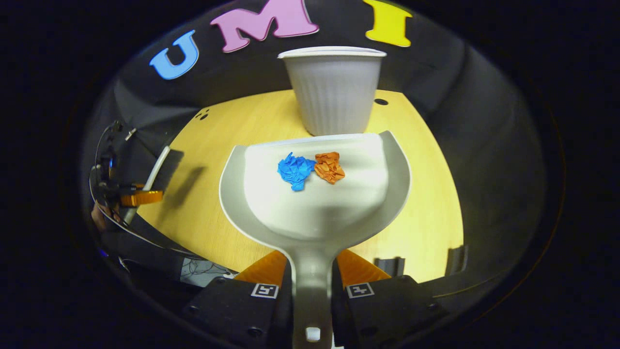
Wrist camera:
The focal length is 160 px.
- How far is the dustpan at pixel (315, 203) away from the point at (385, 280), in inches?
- About 4.6 inches
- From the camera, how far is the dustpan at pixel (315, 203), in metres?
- About 0.166 metres
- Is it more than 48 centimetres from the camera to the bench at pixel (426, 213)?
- Nope
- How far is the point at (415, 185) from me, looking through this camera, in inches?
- About 9.1 inches
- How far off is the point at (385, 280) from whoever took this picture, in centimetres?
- About 6.2 centimetres
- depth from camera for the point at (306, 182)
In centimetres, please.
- About 18.1 centimetres
